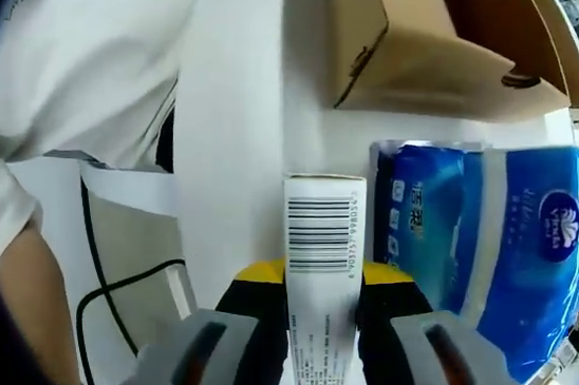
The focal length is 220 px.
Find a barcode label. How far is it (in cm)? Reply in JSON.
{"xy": [317, 218], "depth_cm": 7.4}
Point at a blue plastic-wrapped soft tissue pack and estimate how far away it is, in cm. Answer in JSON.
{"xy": [493, 229], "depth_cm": 5.1}
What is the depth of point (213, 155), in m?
0.134
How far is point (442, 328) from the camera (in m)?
0.046
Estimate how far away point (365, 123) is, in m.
0.145
